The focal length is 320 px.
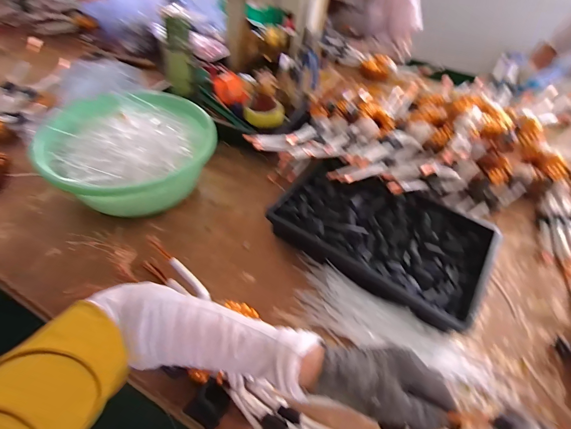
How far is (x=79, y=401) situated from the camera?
262 millimetres

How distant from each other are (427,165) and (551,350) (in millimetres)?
363

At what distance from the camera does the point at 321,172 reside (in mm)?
674

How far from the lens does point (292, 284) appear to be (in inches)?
22.09

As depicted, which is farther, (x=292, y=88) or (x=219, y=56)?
(x=219, y=56)

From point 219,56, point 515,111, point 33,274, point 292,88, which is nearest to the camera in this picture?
point 33,274

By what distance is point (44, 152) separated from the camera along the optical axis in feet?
1.895

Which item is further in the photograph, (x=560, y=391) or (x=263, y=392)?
(x=560, y=391)

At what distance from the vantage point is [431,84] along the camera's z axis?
3.563 ft

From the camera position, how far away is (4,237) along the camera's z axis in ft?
1.948

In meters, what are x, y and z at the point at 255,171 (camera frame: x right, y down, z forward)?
(-0.071, -0.103, 0.770)

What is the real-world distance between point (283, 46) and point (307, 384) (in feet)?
2.790

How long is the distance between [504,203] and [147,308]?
2.441 ft

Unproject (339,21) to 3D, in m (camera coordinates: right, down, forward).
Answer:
(0.203, -0.724, 1.222)

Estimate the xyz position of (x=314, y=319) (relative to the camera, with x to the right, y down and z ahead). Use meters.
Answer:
(0.046, 0.165, 0.511)

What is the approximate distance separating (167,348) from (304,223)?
33.7 cm

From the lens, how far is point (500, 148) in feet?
2.308

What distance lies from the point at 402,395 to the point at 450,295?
0.327 metres

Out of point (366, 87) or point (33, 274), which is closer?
point (33, 274)

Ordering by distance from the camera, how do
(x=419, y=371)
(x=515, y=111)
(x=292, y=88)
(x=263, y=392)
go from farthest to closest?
(x=292, y=88), (x=515, y=111), (x=263, y=392), (x=419, y=371)

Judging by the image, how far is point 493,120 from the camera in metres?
0.626

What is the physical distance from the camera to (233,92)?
909 mm

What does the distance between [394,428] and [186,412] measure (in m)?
0.262
